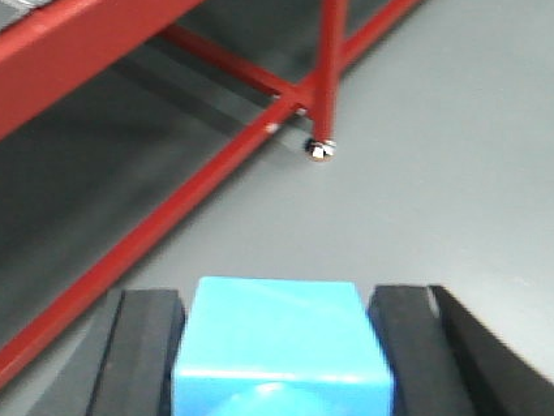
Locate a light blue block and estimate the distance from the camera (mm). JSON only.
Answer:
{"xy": [280, 359], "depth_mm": 97}

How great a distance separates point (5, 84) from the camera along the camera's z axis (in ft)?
2.209

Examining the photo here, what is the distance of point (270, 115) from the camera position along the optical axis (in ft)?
5.240

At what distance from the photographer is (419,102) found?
1.713 m

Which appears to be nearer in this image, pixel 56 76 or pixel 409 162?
pixel 56 76

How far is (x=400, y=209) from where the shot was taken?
1.486m

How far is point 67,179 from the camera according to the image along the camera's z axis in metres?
1.533

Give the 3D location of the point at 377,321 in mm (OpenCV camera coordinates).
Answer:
(17, 19, 112)

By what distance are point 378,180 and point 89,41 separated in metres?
0.924

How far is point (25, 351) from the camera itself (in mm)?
1186

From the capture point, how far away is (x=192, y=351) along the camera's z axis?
0.322ft

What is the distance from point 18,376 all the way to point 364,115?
100.5 cm

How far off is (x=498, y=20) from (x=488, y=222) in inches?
30.98

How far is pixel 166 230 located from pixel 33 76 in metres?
0.716

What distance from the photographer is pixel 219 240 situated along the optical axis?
1439 millimetres

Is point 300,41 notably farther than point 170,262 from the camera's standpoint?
Yes

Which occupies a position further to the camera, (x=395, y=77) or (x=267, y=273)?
(x=395, y=77)

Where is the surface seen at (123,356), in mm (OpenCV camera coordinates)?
(-25, 24, 105)
